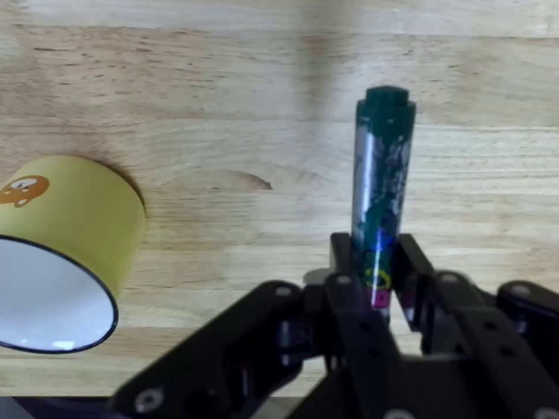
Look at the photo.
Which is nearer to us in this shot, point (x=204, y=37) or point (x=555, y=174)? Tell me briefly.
Point (x=204, y=37), I think.
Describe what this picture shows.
A black robotic gripper holds a dark green marker above a light wooden surface, with a yellow mug lying on its side to the left.
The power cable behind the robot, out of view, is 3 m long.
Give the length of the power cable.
3 m
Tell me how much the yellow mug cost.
Can't tell from the photo.
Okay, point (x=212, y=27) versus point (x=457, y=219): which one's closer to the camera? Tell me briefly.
Looks like point (x=212, y=27).
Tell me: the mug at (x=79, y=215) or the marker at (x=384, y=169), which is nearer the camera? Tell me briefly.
The marker, by the look of it.
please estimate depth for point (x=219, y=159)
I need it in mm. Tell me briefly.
275 mm from the camera.
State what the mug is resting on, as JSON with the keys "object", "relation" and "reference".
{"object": "mug", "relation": "on", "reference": "wooden surface"}
